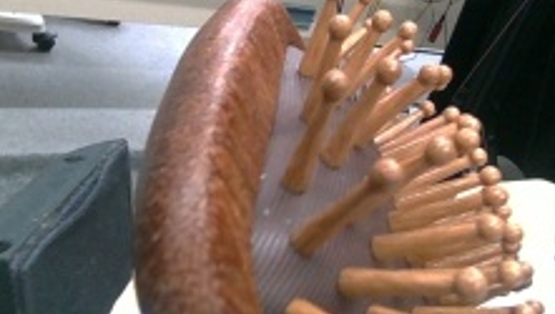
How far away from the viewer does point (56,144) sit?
roughly 1.33 m
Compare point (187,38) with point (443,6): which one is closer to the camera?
point (443,6)
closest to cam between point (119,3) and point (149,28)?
point (119,3)
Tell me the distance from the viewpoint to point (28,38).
roughly 1.72 m
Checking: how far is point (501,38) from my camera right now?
roughly 1.28 m
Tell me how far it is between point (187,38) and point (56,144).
roughly 0.81 m
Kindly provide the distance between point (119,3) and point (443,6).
roughly 0.92 m
